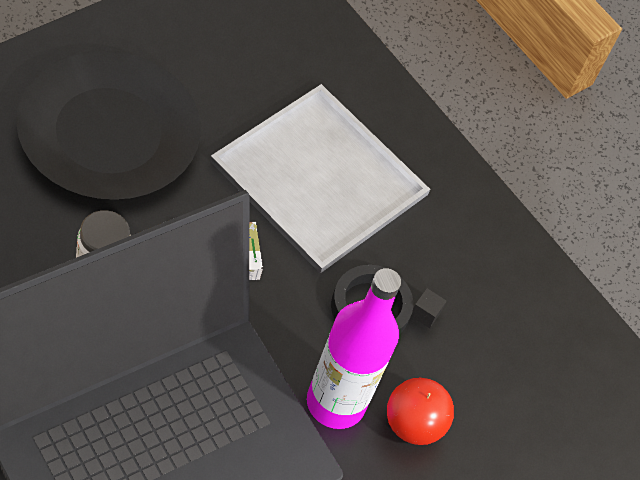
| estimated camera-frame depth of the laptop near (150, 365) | 6 feet |
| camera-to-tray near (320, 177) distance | 7 feet |
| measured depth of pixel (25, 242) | 6 feet |
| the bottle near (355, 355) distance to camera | 6 feet |
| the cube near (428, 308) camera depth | 6 feet |
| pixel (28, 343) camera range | 6 feet |
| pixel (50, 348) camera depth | 6 feet |
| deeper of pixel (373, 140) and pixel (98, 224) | pixel (373, 140) |
